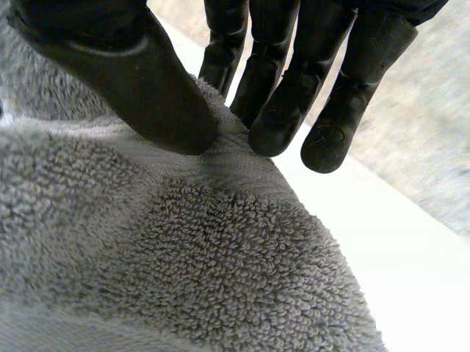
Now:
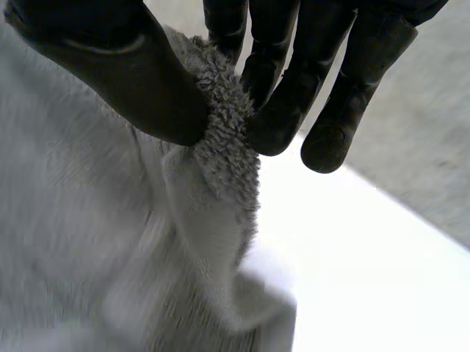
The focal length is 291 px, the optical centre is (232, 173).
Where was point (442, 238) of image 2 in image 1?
[463, 245]
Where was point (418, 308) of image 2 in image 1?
[442, 311]
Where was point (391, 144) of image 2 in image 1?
[416, 148]
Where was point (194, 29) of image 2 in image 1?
hidden
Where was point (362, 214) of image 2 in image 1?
[386, 215]
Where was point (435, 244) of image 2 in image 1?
[456, 250]
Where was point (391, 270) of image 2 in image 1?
[415, 272]
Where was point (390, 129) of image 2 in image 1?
[416, 133]
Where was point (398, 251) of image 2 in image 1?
[421, 254]
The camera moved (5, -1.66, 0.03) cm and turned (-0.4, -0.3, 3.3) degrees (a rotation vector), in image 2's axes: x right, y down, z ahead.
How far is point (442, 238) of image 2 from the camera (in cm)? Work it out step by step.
In image 1: (463, 245)
Lens distortion: small
Without the rotation = (463, 245) rotated by (0.4, 0.3, -3.3) degrees = (469, 230)
Parallax in x = 469 - 442 = 27 px
Pixels from centre = 469 - 232 = 237 px
Depth = (focal length * move right - pixels from centre * move ahead) / parallax = (291 * 5 - 237 * 0.03) / 27 = (1455 - 7.11) / 27 = 1447.89 / 27 = 53.6 cm
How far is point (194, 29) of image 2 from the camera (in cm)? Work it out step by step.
In image 1: hidden, so can't triangulate
Estimated depth: about 74.1 cm
